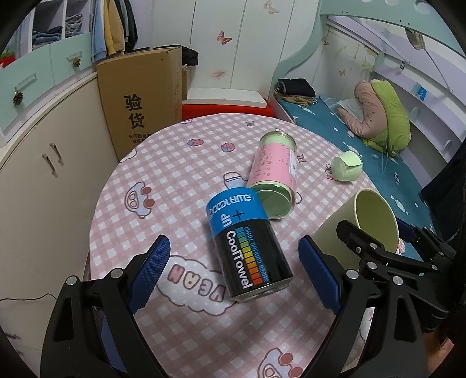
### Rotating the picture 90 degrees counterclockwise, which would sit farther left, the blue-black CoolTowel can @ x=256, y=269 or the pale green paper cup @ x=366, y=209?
the pale green paper cup

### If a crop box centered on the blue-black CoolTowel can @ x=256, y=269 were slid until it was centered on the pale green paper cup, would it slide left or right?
right

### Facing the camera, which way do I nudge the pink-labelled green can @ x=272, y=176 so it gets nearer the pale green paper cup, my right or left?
left

